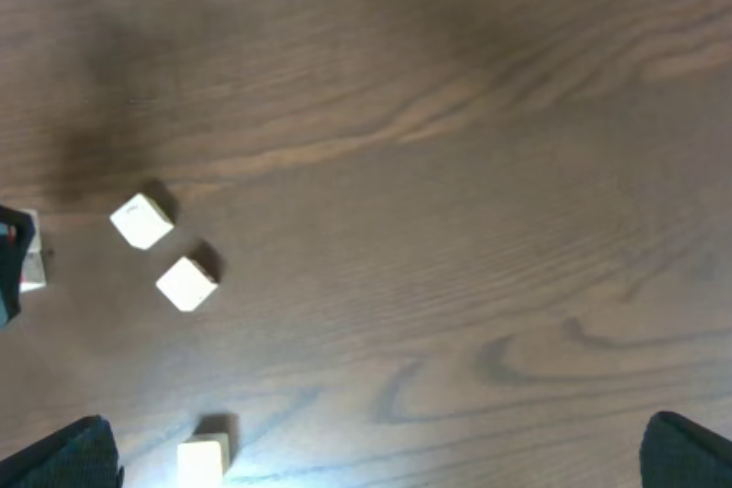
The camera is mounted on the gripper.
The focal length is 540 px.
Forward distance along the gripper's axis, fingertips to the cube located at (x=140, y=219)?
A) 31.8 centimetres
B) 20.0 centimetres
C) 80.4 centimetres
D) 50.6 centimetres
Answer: A
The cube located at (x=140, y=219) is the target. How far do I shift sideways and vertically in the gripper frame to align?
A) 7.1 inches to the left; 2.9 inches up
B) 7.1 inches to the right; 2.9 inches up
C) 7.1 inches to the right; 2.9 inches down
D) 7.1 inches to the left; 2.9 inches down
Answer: D
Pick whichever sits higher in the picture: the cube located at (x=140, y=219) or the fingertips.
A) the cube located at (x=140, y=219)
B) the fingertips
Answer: A
